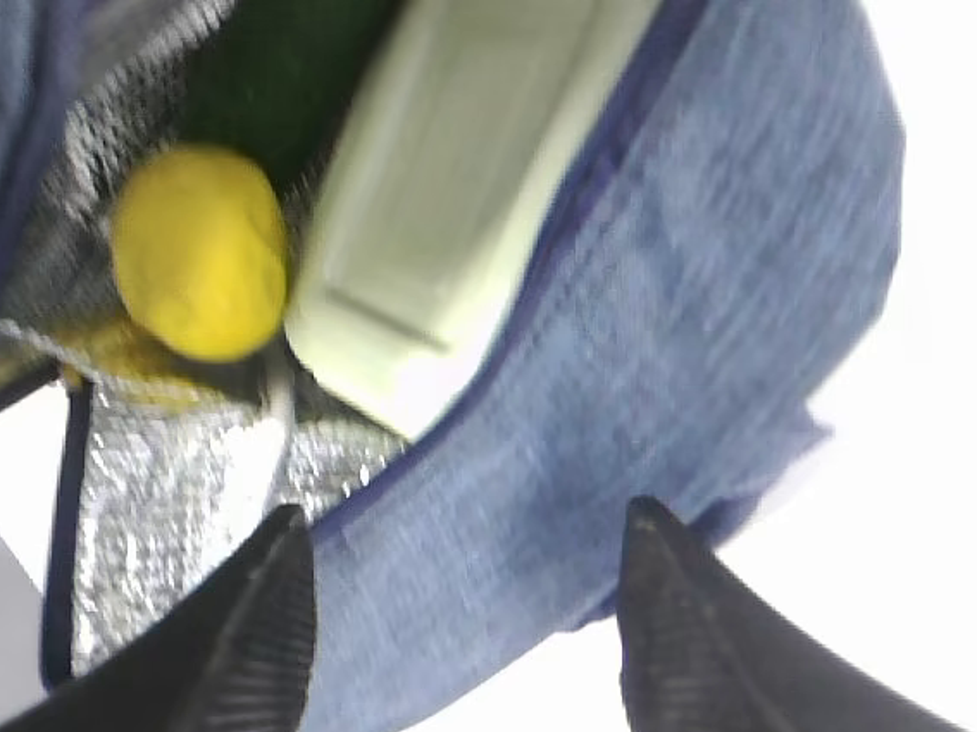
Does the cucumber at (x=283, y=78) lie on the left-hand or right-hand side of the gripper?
Left

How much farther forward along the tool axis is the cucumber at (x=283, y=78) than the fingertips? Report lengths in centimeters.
15.8 cm

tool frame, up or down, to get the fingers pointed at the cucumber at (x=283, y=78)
Up

